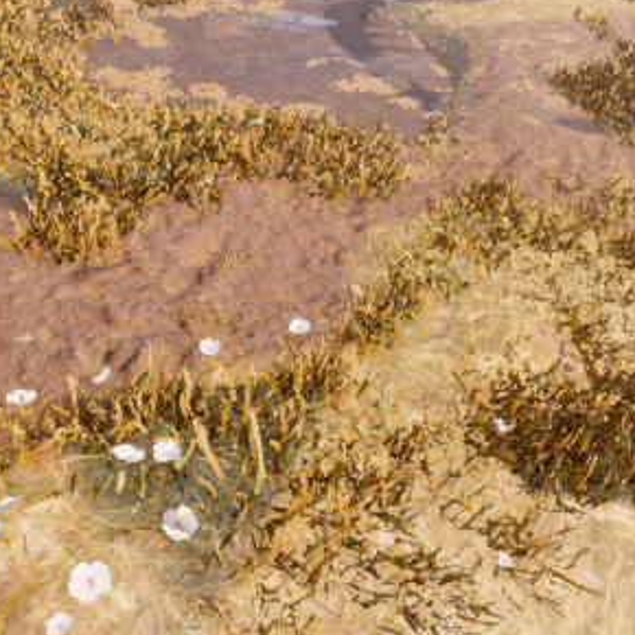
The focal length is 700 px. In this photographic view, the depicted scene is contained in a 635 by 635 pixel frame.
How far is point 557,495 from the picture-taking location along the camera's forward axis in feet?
19.0

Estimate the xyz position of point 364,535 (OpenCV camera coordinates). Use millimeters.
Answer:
(362, 1680, 5158)

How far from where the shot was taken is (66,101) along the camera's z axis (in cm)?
1220

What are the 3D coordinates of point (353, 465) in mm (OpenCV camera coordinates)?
(295, 1219, 5537)

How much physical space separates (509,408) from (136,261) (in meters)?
4.48

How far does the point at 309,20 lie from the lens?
18319 mm

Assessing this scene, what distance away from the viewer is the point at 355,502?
16.7ft

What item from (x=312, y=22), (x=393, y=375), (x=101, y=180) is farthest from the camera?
(x=312, y=22)

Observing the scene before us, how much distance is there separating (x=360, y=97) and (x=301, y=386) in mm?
9806

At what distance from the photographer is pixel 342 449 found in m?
5.55

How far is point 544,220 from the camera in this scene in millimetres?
9404

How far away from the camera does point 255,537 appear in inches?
189

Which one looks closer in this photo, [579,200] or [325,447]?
[325,447]

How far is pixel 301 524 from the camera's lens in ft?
16.8

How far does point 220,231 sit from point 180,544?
5.05 metres

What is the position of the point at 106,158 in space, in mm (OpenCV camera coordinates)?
(-2894, -2096, 10024)

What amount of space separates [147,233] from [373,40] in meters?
10.9

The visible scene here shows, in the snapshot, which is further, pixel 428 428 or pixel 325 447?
pixel 428 428

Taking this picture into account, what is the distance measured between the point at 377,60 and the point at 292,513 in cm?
1369

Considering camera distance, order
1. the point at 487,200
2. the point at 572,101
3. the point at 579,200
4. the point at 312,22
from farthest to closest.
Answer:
the point at 312,22 → the point at 572,101 → the point at 579,200 → the point at 487,200

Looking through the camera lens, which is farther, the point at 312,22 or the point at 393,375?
the point at 312,22

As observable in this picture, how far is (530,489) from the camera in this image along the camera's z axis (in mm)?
5956

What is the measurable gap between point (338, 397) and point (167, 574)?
220 centimetres
